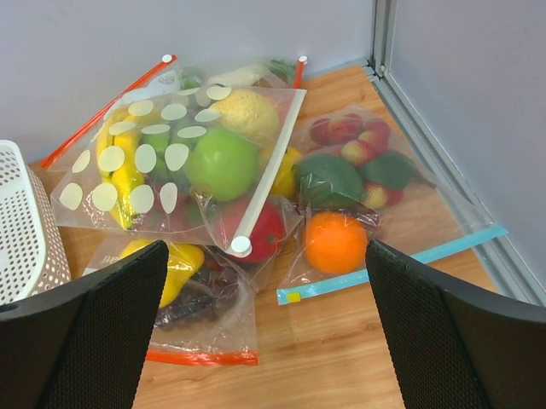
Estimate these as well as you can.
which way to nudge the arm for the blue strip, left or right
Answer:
right
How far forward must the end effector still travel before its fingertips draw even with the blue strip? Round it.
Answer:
0.12 meters
